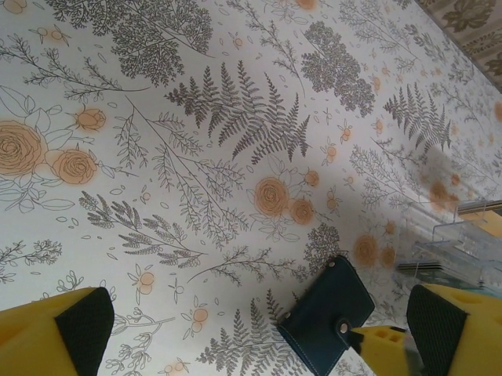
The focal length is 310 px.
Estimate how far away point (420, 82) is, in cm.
45.2
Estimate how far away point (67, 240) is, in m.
0.22
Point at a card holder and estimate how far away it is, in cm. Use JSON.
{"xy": [325, 317], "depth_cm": 30.8}
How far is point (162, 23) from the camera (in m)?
0.27
